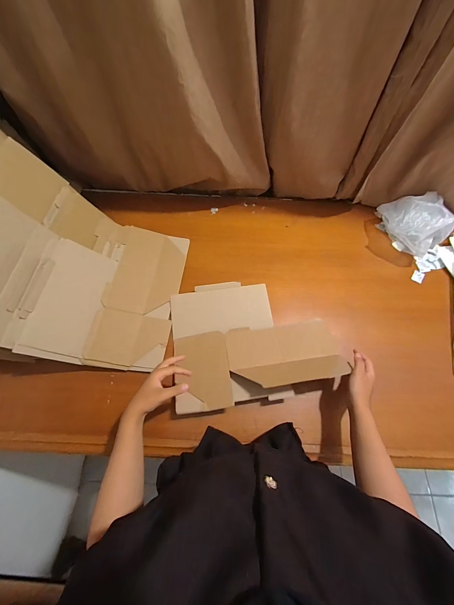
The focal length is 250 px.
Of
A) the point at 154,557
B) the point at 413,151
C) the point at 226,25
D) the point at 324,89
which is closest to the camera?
the point at 154,557

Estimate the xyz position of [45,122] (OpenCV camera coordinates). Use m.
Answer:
(-0.468, -0.464, 0.643)

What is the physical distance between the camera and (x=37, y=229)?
0.567 m

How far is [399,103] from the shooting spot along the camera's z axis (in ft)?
1.713

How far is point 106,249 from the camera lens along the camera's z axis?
68.8cm

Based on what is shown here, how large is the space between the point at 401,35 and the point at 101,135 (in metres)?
0.675

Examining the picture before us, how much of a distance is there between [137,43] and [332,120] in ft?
1.417

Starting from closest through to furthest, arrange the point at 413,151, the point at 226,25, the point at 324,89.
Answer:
the point at 226,25, the point at 324,89, the point at 413,151

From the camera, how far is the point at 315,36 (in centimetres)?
44.7

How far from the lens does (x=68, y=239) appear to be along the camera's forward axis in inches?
24.46

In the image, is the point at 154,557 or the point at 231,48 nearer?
the point at 154,557

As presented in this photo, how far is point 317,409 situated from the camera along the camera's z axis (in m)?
0.574

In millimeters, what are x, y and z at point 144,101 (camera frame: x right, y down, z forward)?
(-181, -443, 549)

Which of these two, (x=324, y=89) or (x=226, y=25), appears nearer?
(x=226, y=25)

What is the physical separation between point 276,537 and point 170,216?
0.787 meters

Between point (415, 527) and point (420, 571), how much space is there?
0.115ft

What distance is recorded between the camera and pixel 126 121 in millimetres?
605

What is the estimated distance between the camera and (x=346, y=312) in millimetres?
703

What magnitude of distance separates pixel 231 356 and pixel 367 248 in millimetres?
548

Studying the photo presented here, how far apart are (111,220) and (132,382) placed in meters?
0.466

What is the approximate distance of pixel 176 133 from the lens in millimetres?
602

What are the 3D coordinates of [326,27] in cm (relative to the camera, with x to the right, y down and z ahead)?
(17.5, -48.5, 44.0)
